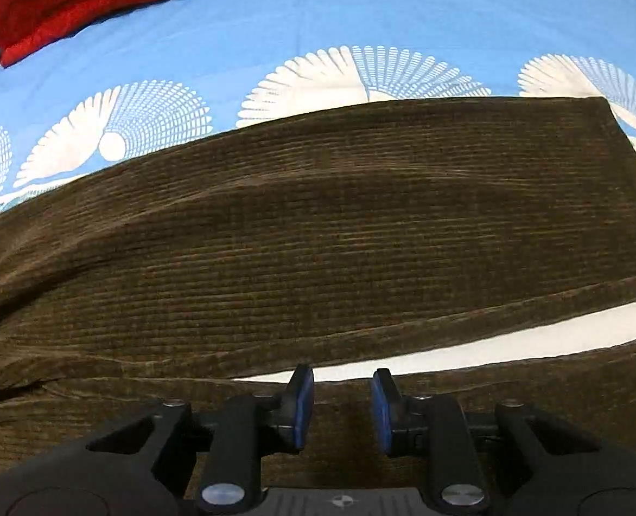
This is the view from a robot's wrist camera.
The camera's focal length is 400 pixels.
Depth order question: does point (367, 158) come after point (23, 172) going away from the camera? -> no
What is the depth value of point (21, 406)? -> 0.235 meters
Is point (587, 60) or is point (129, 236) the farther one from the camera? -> point (587, 60)
